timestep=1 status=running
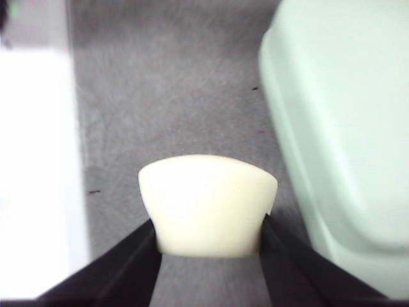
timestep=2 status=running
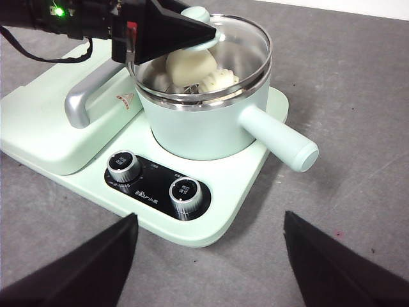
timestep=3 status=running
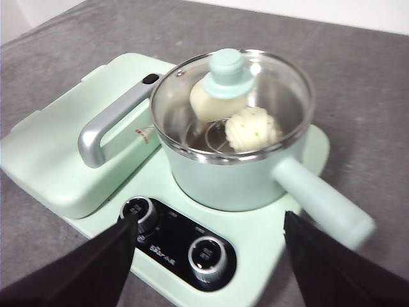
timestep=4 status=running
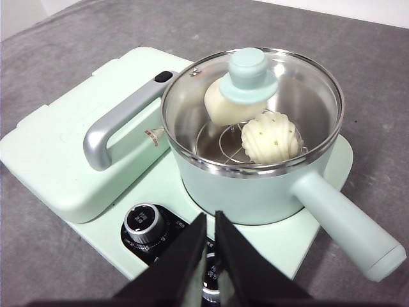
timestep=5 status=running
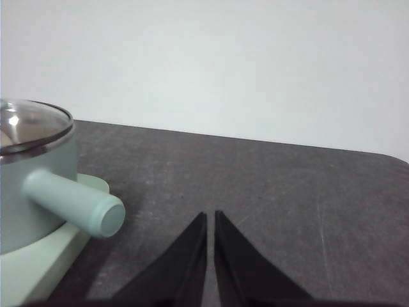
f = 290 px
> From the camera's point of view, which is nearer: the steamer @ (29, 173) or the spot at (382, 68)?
The steamer @ (29, 173).
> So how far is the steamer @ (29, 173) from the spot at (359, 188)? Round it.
53 cm.
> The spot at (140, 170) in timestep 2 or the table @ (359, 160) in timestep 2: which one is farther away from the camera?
The table @ (359, 160) in timestep 2.
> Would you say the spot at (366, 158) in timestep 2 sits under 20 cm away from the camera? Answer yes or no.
No.
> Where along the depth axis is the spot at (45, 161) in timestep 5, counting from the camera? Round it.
24 cm.
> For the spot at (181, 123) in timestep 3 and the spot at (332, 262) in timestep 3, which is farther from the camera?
The spot at (181, 123) in timestep 3.
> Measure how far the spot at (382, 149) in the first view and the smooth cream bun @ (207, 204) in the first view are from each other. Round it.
9 cm.
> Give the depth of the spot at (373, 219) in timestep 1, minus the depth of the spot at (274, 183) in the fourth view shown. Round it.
-9 cm.
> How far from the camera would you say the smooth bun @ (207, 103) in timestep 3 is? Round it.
32 cm.
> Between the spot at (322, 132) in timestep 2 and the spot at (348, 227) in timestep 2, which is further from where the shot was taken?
The spot at (322, 132) in timestep 2.
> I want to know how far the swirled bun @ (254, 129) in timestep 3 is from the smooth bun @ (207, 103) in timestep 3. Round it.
7 cm.
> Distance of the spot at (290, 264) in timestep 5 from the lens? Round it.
34 cm.
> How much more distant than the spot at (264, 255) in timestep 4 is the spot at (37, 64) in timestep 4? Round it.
36 cm.
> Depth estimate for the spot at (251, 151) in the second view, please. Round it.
34 cm.
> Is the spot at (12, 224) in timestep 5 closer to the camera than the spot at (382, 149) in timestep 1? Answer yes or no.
No.
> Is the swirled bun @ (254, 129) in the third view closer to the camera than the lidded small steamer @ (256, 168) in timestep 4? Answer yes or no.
No.
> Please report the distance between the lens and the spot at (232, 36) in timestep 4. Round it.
61 cm.
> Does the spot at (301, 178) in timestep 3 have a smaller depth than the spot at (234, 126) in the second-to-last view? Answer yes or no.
Yes.
